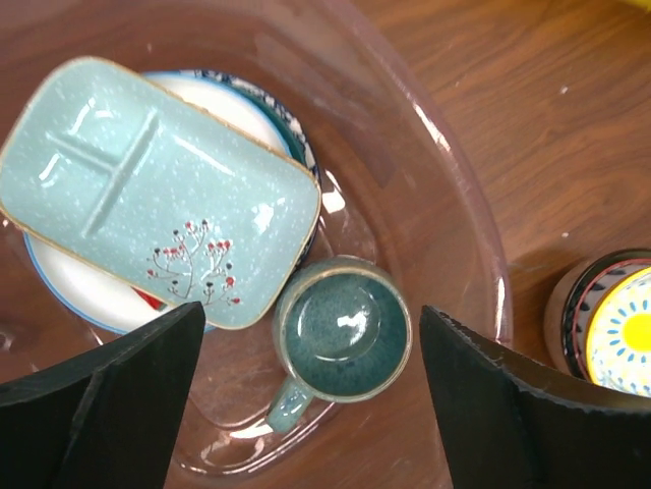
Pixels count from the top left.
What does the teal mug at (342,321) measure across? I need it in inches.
3.6 in.
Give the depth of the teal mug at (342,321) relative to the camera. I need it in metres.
0.344 m.
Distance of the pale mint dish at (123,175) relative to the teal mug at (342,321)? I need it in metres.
0.208 m.
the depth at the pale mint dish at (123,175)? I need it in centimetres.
29.2 cm.
